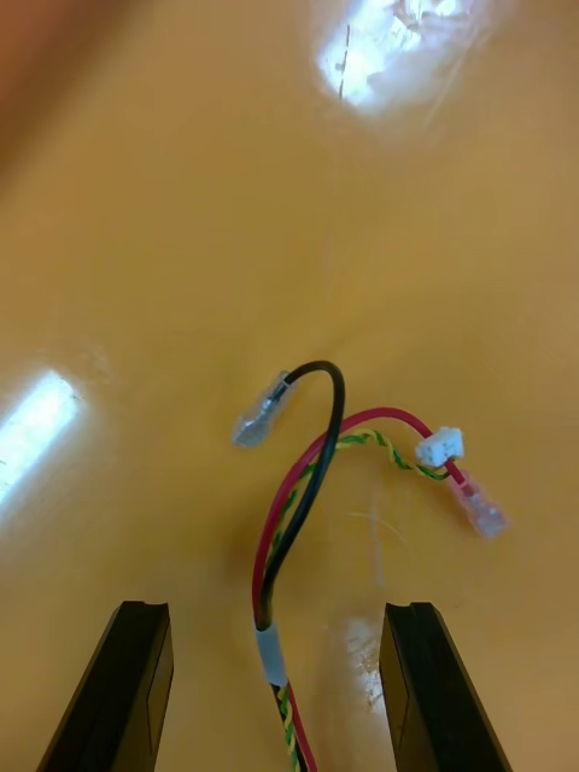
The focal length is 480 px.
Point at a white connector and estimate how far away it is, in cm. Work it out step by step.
Pixel: (445, 443)
Edge pixels: (418, 457), (461, 438)
Size in pixels = √((461 - 418)² + (457 - 438)²) = 47 px
Physical size ≈ 1.1 cm
Distance from the camera = focal length × physical size / size in pixels = 480 × 1.1 / 47 = 11.2 cm
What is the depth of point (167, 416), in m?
0.115
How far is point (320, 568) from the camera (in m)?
0.122
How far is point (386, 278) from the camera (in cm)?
10.7
